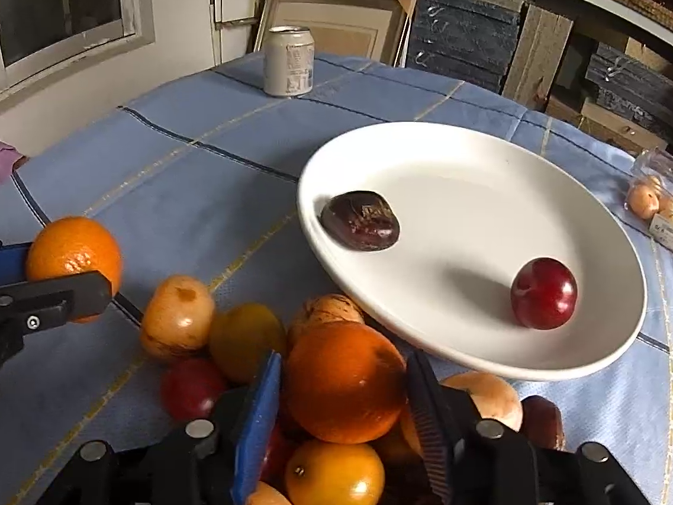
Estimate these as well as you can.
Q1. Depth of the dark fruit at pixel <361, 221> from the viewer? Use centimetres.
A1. 21.3 centimetres

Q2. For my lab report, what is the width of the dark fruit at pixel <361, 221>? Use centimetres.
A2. 4.5 centimetres

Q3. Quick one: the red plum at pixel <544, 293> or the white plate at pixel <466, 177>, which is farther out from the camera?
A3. the white plate

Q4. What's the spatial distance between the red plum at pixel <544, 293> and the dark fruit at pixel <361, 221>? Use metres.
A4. 0.113 metres

